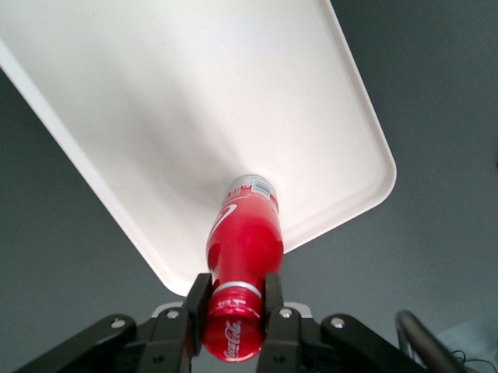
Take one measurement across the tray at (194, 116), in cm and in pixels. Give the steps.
Real size: about 27.4 cm
Edges: (68, 157), (346, 43)
Apparent size = sqrt((346 - 68)^2 + (157 - 43)^2) = 300 px
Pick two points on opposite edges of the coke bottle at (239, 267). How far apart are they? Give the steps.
Real size: about 3.9 cm
Edges: (208, 267), (278, 269)
Apparent size = sqrt((278 - 208)^2 + (269 - 267)^2) = 70 px
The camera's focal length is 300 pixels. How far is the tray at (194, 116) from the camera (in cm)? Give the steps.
Depth = focal length * real size / apparent size = 300 * 27.4 / 300 = 27.4 cm
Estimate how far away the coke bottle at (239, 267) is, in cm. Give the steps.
Depth = focal length * real size / apparent size = 300 * 3.9 / 70 = 16.7 cm
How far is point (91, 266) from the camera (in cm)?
30.9
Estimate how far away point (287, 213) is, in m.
0.310
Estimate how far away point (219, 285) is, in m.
0.143
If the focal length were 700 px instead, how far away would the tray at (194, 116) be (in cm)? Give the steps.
Depth = focal length * real size / apparent size = 700 * 27.4 / 300 = 63.9 cm
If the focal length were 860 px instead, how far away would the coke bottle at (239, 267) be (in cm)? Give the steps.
Depth = focal length * real size / apparent size = 860 * 3.9 / 70 = 47.9 cm
